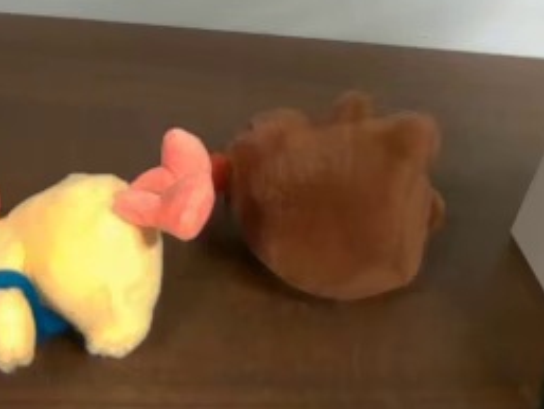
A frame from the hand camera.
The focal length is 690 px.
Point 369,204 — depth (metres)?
Approximately 0.328 m.
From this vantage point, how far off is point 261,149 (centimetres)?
Close to 34.9 cm.
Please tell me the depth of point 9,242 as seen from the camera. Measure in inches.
11.2 in.
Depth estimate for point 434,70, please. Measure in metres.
Roughly 0.614 m from the viewpoint.
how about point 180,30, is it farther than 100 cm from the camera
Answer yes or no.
No
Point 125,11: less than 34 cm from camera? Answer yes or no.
No
